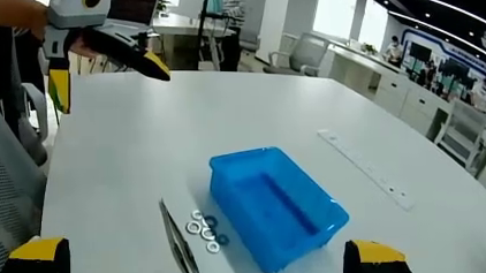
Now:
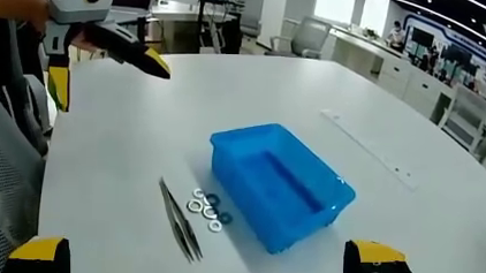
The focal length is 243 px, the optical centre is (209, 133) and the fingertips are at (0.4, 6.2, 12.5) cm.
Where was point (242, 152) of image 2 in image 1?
[239, 175]
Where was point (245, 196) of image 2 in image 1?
[242, 218]
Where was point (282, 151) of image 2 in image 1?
[279, 173]
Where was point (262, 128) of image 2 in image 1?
[259, 151]
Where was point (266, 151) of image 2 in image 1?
[263, 173]
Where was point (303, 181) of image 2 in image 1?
[298, 203]
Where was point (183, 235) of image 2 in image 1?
[182, 256]
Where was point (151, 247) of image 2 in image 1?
[150, 264]
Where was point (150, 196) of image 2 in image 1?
[150, 214]
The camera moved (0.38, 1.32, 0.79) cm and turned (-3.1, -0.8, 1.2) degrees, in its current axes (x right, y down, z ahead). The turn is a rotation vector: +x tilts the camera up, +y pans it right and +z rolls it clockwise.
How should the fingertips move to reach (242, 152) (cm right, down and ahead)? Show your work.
In image 1: (239, 175)
Lens distortion: small
With the camera's turn undone = (239, 175) rotated by (3.1, 0.8, -1.2) degrees = (243, 161)
Disparity in y = 161 − 152 = 9 px, too small to triangulate
Depth ≈ 35.3 cm
Right of the camera = (x − centre x) × depth ÷ focal length = (242 − 209) × 35.3 ÷ 243 = 4.8 cm
Down from the camera = (y − centre y) × depth ÷ focal length = (152 − 133) × 35.3 ÷ 243 = 2.8 cm
From the fingertips = (right, down, depth) − fingertips = (4.8, 2.8, 35.3) − (0.4, 6.2, 12.5) = (4.4, -3.4, 22.8) cm
Between the fingers? no
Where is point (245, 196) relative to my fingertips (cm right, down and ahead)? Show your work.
In image 1: (242, 218)
Lens distortion: small
With the camera's turn undone = (242, 218) rotated by (3.1, 0.8, -1.2) degrees = (246, 203)
Disparity in y = 203 − 196 = 7 px, too small to triangulate
Depth ≈ 26.3 cm
Right of the camera ≈ 4.1 cm
Down from the camera ≈ 7.0 cm
From the fingertips = (right, down, depth) − fingertips = (4.1, 7.0, 26.3) − (0.4, 6.2, 12.5) = (3.7, 0.8, 13.8) cm
Between the fingers? no
